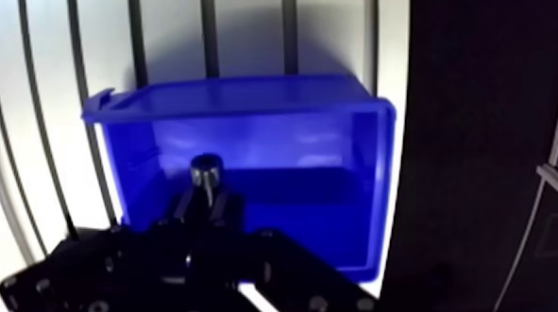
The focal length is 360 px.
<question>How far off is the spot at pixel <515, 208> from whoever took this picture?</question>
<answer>51.5 in.</answer>
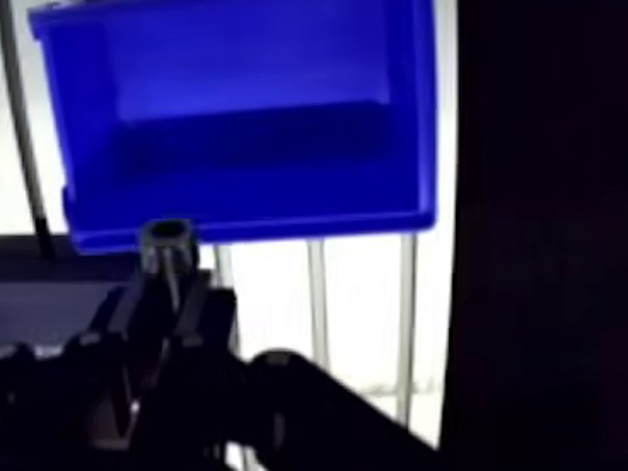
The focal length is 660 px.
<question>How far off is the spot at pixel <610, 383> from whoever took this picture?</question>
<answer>62.2 in.</answer>
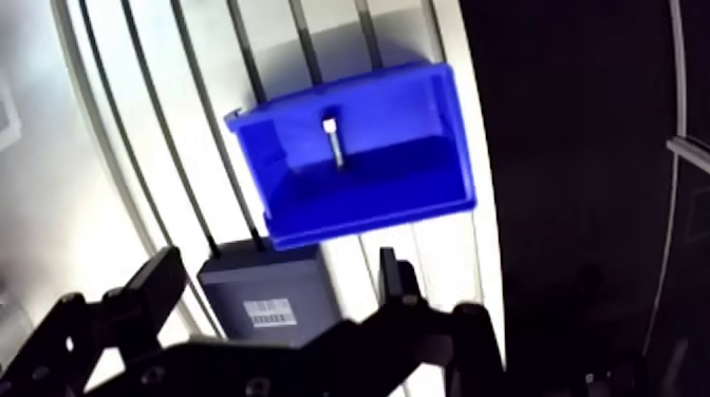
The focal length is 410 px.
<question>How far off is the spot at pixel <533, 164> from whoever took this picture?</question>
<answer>49.8 in.</answer>
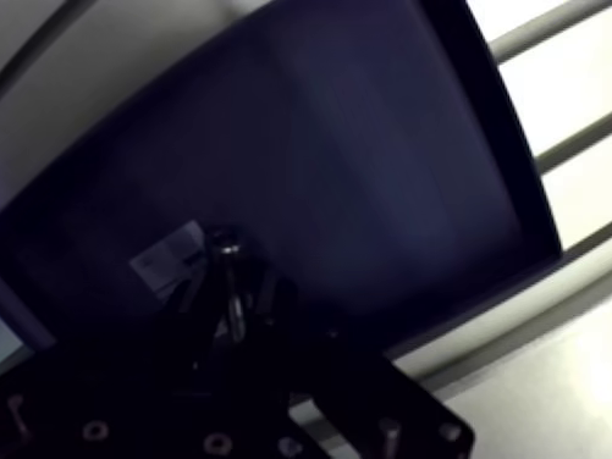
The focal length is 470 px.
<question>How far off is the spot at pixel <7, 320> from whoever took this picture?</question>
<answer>6.6 in.</answer>
